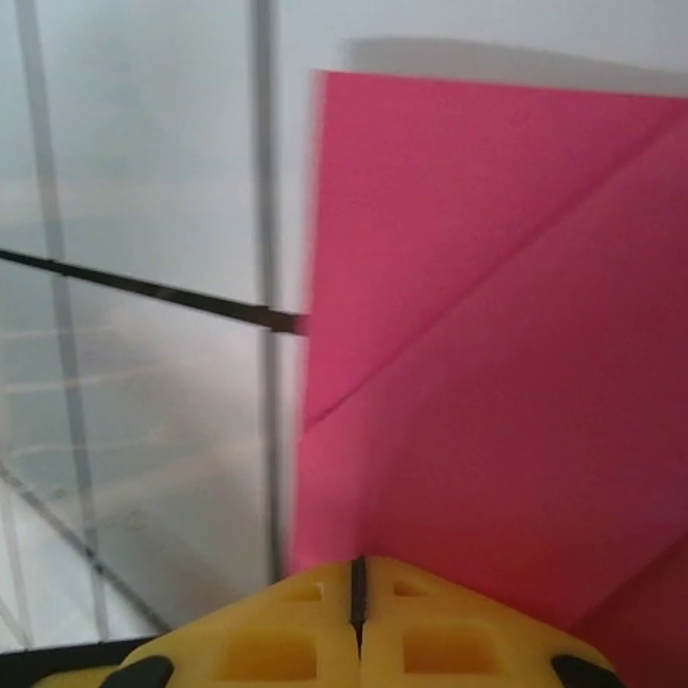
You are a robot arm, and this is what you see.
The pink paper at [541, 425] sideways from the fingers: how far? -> For the pink paper at [541, 425]: 2.1 cm to the right.
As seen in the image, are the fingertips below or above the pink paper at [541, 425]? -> The fingertips appear below the pink paper at [541, 425] in the image.
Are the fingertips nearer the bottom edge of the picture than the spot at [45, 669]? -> No.
